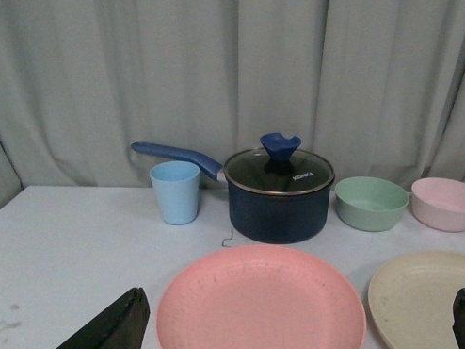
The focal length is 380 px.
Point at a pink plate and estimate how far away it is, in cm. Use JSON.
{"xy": [262, 322], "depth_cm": 43.4}
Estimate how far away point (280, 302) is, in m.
0.46
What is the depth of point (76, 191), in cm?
69.9
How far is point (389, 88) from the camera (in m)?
0.59
